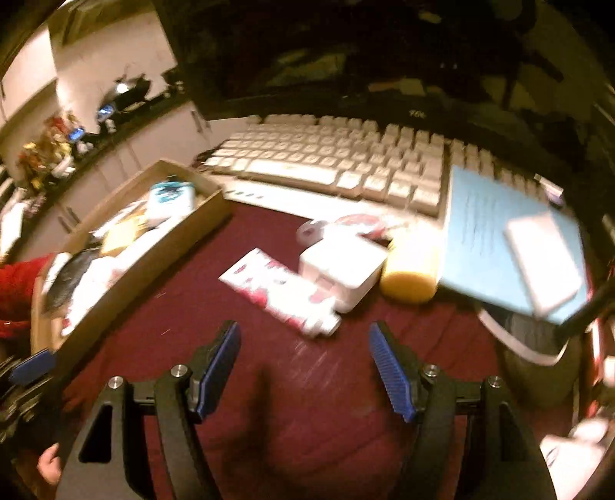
* **further back: the keyboard at <346, 162> or the small white box at <342, 265>:** The keyboard.
* **the blue notebook at <496, 239>-to-spot at pixel <268, 173> depth gap:** 9.6 centimeters.
* **the spot at pixel <273, 265> range from camera:** 18.6 centimeters.
* **the tray at <154, 258> distance from lens:** 18.5 centimeters.
* **farthest of the spot at pixel <138, 397> and the spot at pixel <439, 106>:** The spot at pixel <439, 106>.
* **the spot at pixel <252, 238> depth from viewpoint:** 21.6 centimeters.
